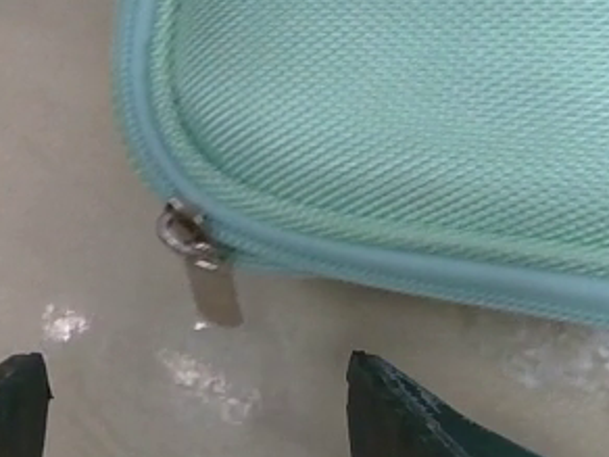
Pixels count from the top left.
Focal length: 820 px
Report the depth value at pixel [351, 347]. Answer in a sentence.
Pixel [351, 347] sits 23.0cm from the camera.
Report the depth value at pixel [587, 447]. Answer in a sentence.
Pixel [587, 447] sits 21.8cm from the camera.
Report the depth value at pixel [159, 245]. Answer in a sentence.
Pixel [159, 245] sits 24.2cm from the camera.
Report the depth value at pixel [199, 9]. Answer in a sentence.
Pixel [199, 9] sits 16.7cm from the camera.
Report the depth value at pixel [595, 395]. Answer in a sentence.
Pixel [595, 395] sits 21.8cm from the camera.
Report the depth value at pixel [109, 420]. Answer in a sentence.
Pixel [109, 420] sits 24.3cm from the camera.
